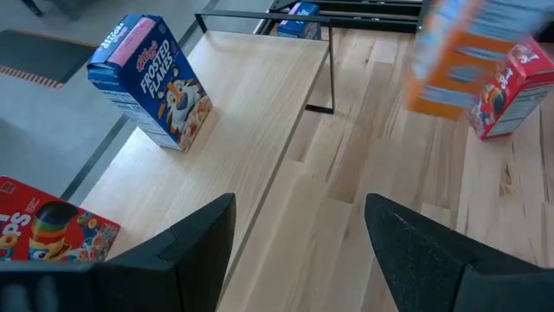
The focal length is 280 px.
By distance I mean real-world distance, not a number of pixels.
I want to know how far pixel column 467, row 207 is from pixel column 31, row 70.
125.9 in.

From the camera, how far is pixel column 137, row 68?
9.1 in.

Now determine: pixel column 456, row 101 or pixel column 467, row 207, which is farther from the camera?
Pixel column 467, row 207.

